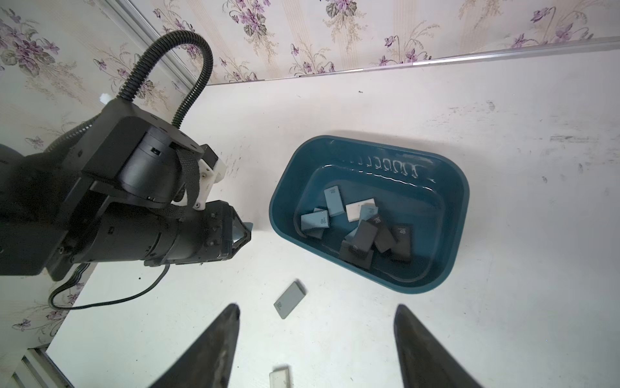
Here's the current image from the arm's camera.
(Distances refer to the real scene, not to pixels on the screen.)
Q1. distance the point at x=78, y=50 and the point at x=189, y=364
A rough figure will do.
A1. 74 centimetres

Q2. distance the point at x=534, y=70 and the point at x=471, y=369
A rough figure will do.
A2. 42 centimetres

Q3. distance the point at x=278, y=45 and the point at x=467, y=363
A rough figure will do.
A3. 63 centimetres

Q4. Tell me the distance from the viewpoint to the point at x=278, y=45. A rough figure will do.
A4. 53 centimetres

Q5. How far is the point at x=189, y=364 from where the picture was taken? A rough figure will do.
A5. 6 centimetres

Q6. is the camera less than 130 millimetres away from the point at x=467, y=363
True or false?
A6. False

